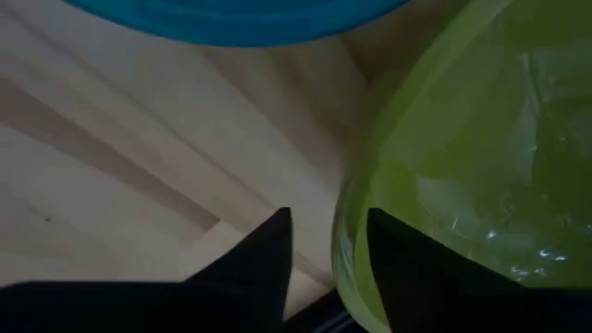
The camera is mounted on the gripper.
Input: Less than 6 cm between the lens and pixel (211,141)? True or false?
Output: False
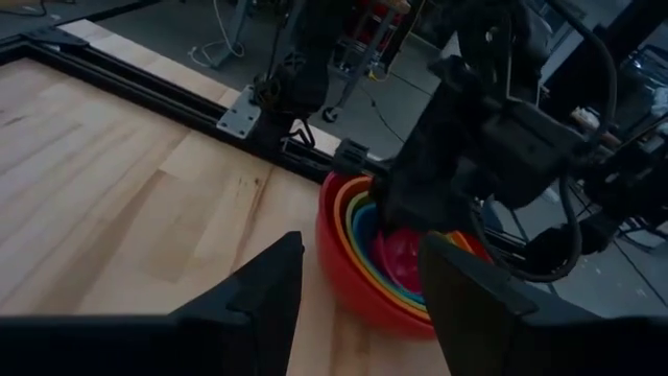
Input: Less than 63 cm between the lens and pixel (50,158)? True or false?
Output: True
